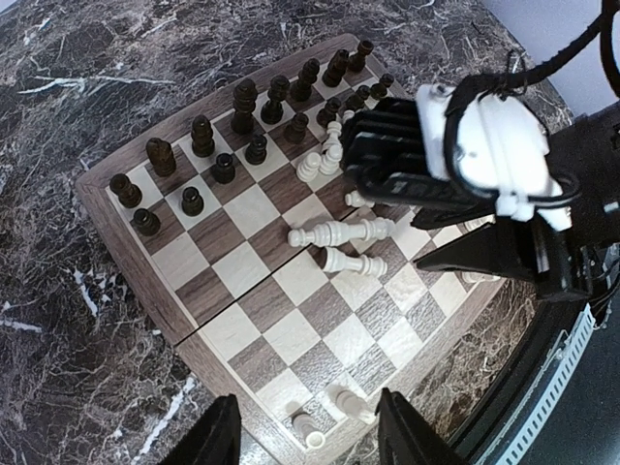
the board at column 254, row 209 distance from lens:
23 cm.
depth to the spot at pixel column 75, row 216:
23 cm.
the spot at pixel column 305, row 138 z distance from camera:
25 cm.
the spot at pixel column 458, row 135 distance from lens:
9 cm.
